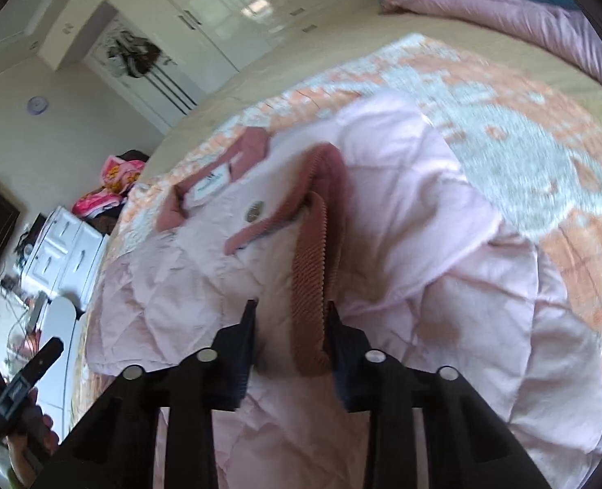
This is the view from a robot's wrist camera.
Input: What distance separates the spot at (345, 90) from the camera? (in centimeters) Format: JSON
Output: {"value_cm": 34.2}
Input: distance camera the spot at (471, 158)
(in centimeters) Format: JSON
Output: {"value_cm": 17.8}
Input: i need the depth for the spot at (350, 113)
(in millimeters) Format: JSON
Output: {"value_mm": 211}
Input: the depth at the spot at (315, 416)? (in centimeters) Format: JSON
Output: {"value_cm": 12.3}
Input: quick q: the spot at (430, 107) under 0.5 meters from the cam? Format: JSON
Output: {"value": true}
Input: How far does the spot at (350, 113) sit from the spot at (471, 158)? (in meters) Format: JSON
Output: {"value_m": 0.121}
